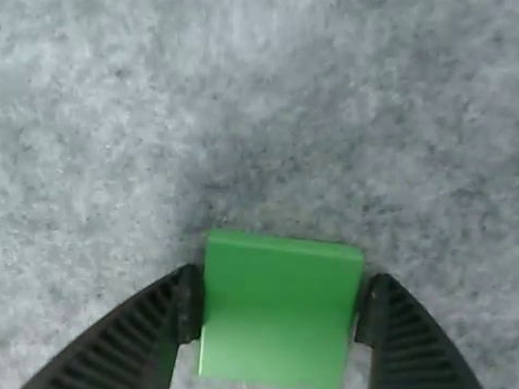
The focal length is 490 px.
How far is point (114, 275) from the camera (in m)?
0.117
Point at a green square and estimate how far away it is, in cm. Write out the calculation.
Pixel: (278, 309)
Edge pixels: (205, 301), (351, 320)
Size in the image = √((351 − 205)² + (320 − 301)²) = 147 px
True size ≈ 3.4 cm
Depth = focal length × true size / size in the image = 490 × 3.4 / 147 = 11.3 cm
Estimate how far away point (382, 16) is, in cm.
10.0
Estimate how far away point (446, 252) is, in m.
0.113
